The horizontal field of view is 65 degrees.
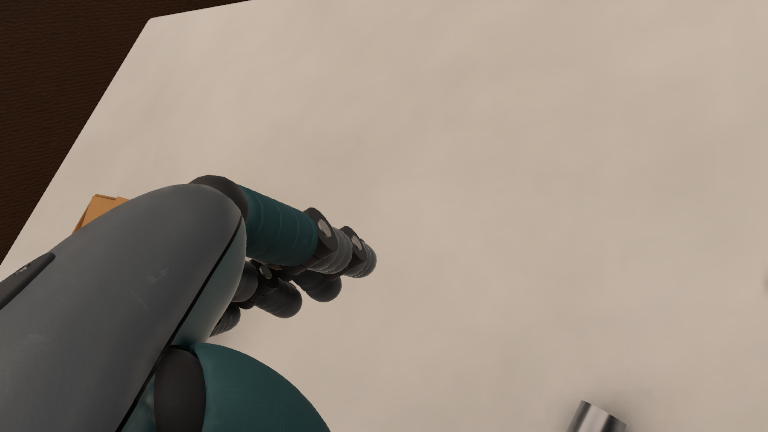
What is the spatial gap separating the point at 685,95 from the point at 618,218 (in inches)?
3.83

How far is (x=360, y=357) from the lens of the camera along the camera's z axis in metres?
0.45

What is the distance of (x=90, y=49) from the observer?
208.5 cm

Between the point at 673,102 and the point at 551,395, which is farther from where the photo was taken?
the point at 673,102

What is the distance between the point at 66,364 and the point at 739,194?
37.3cm

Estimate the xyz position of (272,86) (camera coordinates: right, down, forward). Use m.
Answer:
(-0.128, -0.148, 0.687)

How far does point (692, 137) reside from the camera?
0.39 metres

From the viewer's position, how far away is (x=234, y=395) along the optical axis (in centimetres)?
9.5

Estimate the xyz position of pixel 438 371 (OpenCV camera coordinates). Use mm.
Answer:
(37, 105, 407)

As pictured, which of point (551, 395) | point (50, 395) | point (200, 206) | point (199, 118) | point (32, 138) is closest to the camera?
point (50, 395)

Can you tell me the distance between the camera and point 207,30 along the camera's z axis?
0.85 meters

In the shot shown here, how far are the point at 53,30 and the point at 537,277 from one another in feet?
6.87

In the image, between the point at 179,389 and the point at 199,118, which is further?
the point at 199,118

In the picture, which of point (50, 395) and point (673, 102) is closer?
point (50, 395)

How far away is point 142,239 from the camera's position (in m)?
0.11

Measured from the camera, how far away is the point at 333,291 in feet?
0.74

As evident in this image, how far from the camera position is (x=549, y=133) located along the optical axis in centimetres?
44.7

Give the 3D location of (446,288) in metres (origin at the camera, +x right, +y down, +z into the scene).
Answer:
(0.045, 0.052, 0.434)

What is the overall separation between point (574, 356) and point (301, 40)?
0.49m

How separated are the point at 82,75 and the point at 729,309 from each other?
2203 mm

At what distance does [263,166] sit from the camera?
0.62 m

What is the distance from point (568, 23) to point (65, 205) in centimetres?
70.5

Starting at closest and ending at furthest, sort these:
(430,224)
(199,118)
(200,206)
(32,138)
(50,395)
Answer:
(50,395), (200,206), (430,224), (199,118), (32,138)
